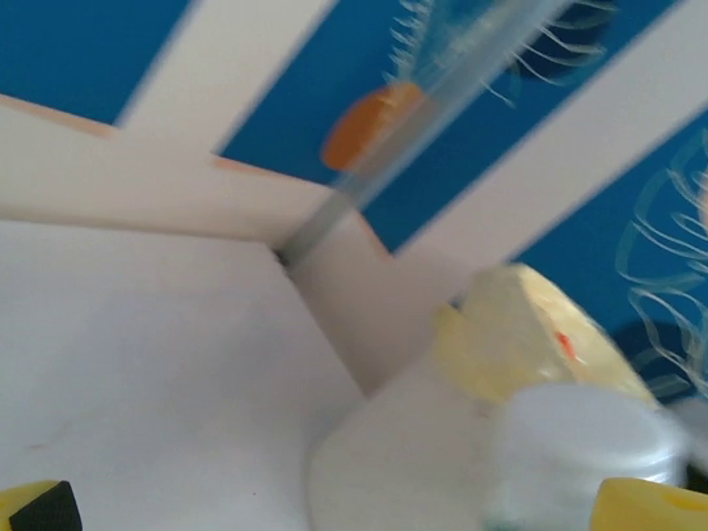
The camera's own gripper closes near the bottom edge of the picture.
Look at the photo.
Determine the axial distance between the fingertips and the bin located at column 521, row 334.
10.6 inches

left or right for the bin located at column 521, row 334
right

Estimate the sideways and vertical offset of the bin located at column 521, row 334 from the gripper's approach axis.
right by 5.6 inches, down by 4.2 inches

